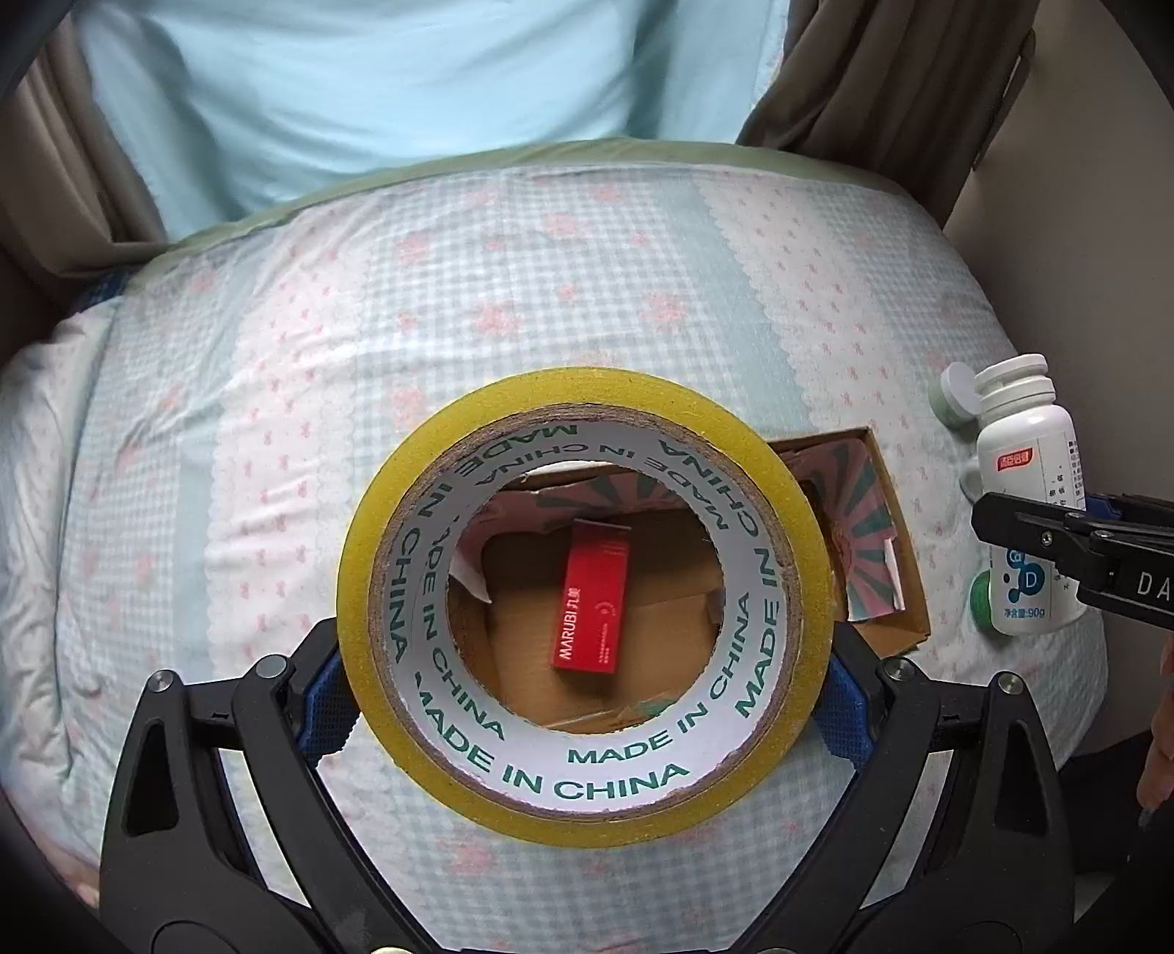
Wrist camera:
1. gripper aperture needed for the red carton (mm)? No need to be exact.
Approximately 40 mm.
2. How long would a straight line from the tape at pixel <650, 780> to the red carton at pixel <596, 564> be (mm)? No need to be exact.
Around 226 mm.
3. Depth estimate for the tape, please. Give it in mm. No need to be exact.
Around 74 mm.
